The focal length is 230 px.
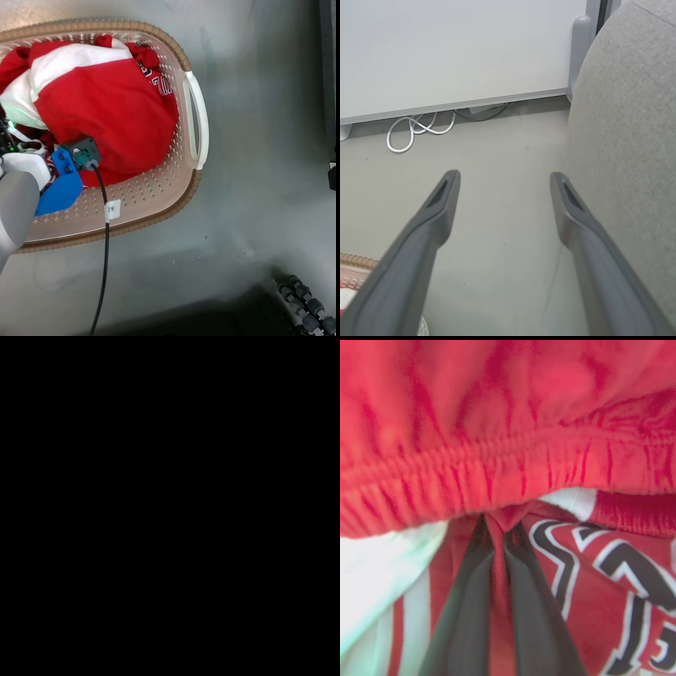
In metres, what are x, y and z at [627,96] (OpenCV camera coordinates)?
(0.088, -0.052, 0.165)

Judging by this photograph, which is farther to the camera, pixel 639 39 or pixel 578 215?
pixel 639 39

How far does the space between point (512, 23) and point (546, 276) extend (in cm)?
49.1

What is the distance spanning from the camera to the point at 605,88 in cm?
19.8

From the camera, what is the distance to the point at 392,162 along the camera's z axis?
1.912 feet

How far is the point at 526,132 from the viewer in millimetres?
606

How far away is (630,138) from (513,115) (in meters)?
0.526

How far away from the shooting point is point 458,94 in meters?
0.578

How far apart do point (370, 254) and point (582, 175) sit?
406mm

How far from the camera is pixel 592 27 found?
485 mm

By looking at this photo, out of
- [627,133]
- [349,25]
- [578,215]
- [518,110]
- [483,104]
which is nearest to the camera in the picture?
[578,215]

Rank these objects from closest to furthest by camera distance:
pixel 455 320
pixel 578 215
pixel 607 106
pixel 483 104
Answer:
pixel 578 215
pixel 607 106
pixel 455 320
pixel 483 104

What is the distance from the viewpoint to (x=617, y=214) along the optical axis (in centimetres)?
17.4

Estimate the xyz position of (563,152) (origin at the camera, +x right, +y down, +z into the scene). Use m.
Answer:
(0.130, -0.036, 0.538)

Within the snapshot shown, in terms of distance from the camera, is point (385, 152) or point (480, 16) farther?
point (385, 152)

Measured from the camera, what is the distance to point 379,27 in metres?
0.456

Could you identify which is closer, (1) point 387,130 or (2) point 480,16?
(2) point 480,16

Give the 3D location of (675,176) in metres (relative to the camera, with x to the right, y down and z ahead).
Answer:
(0.087, 0.004, 0.117)

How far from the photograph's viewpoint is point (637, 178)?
0.147 metres

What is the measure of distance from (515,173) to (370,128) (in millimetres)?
501

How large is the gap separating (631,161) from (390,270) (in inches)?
6.03

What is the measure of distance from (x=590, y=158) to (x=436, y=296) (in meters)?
0.316

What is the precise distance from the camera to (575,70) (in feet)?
1.802
